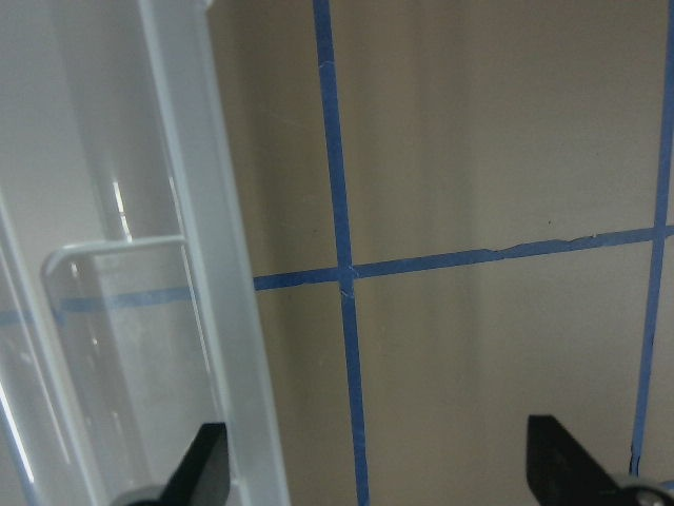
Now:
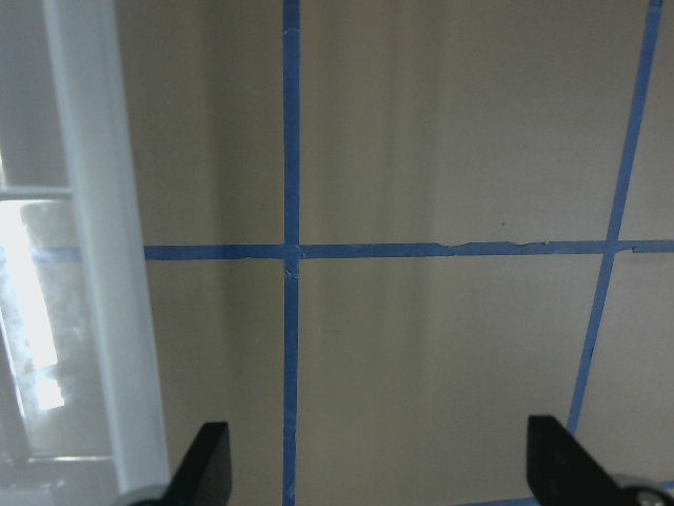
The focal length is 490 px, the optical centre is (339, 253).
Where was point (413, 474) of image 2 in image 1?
[485, 481]
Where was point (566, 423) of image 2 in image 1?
[633, 415]
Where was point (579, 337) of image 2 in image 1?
[638, 327]
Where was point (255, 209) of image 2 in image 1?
[307, 236]
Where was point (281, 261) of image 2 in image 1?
[337, 283]
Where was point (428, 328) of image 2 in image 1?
[485, 333]
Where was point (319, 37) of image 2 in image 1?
[353, 66]
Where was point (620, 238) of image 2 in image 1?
[668, 223]
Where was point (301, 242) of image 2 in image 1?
[354, 263]
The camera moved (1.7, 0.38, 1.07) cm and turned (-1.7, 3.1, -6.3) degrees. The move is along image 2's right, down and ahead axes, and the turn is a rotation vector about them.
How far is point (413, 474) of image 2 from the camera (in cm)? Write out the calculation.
Match in image 1: (485, 481)
Lens distortion: small
Without the rotation = (485, 481) rotated by (1.7, -3.1, 6.3) degrees = (431, 473)
Shift in x = 431 - 413 = 18 px
Pixels from centre = 431 - 339 = 92 px
Depth = (focal length * move right - pixels from centre * move ahead) / shift = (490 * 1.7 - 92 * 1.07) / 18 = (833 - 98.44) / 18 = 734.56 / 18 = 40.8 cm
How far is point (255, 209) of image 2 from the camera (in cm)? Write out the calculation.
Match in image 1: (307, 236)
Lens distortion: small
Without the rotation = (307, 236) rotated by (1.7, -3.1, 6.3) degrees = (283, 216)
Shift in x = 283 - 255 = 28 px
Pixels from centre = 283 - 339 = -56 px
Depth = (focal length * move right - pixels from centre * move ahead) / shift = (490 * 1.7 - (-56) * 1.07) / 28 = (833 - (-59.92)) / 28 = 892.92 / 28 = 31.9 cm
